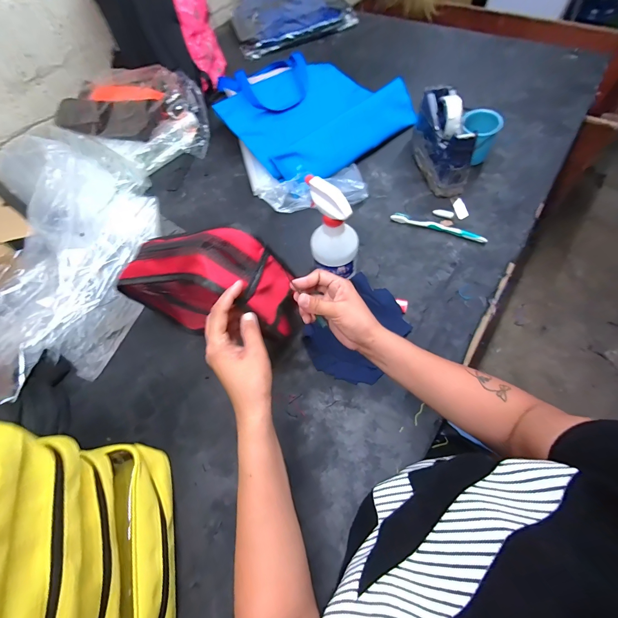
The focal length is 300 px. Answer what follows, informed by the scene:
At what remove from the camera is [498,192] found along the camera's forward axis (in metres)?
0.62

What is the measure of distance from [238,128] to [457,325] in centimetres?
67.5

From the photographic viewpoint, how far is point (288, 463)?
0.42m

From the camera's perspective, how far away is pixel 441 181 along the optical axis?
613 millimetres

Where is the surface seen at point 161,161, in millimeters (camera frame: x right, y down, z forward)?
(-375, -374, 759)

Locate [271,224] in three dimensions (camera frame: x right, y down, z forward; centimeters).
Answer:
(-8.0, -18.0, 63.6)

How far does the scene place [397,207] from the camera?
632 mm

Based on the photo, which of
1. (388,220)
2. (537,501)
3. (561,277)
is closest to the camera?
(537,501)

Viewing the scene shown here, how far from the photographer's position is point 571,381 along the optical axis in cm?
117.6

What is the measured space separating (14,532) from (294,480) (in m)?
0.29

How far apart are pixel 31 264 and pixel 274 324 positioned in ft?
1.85

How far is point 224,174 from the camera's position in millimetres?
735

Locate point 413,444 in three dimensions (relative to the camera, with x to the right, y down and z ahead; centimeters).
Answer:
(14.8, 19.2, 42.2)

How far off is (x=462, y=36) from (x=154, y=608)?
1389 millimetres

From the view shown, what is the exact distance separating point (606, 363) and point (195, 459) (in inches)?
62.46

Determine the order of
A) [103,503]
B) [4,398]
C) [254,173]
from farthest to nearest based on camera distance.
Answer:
1. [254,173]
2. [4,398]
3. [103,503]

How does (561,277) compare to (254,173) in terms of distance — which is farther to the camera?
(561,277)

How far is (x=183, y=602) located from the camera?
36.8 cm

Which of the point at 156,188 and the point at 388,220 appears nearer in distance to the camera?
the point at 388,220

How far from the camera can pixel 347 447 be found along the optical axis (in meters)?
0.43

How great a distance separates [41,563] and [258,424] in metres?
0.20

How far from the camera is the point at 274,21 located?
1003 mm
